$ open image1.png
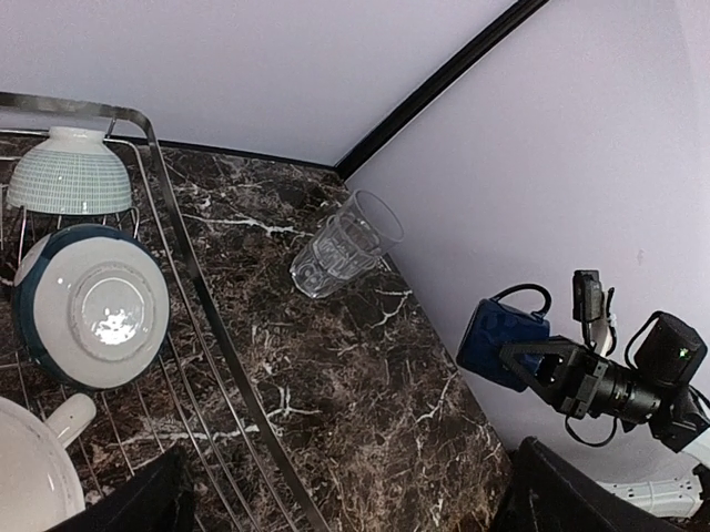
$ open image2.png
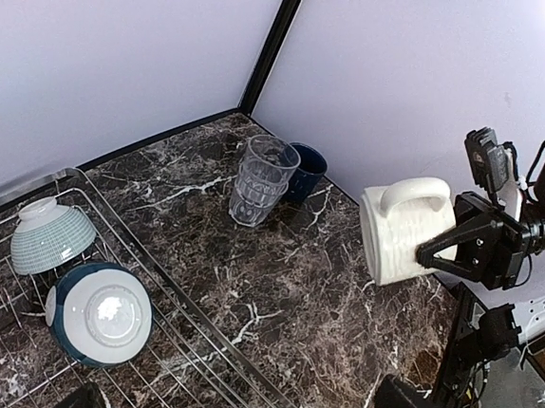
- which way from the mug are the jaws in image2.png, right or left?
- left
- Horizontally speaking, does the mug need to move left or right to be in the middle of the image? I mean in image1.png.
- right
